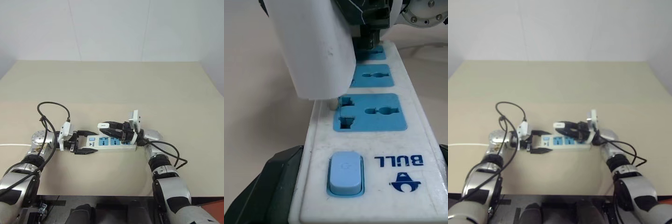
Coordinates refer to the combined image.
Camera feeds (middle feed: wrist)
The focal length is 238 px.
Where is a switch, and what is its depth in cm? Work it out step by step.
Pixel: (344, 173)
Opposite edges: (328, 173), (362, 173)
Size in the image = 362 - 328 = 34 px
Real size ≈ 1.2 cm
Depth = focal length · real size / size in the image = 238 · 1.2 / 34 = 8.4 cm
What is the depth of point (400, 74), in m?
0.15
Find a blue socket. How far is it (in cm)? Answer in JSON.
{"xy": [372, 112], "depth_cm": 12.2}
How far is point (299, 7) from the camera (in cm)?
7.8
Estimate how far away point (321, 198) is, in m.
0.08
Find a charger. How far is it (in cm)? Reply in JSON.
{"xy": [314, 41], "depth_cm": 8.2}
